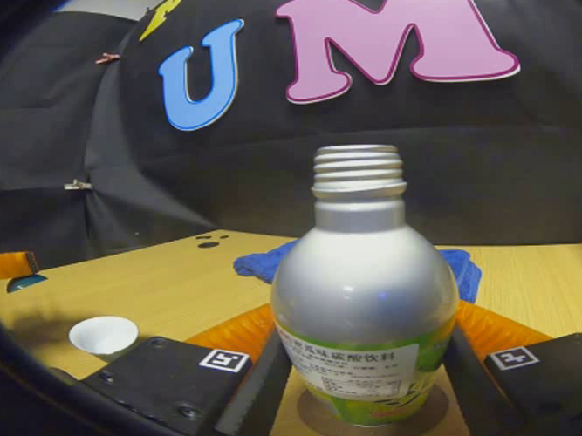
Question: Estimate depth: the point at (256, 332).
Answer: 114 mm

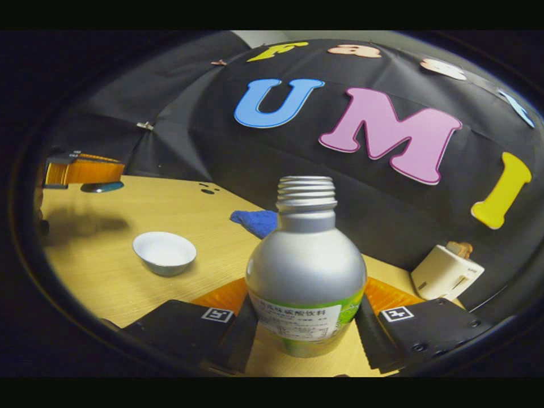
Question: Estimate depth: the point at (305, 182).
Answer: 86 mm

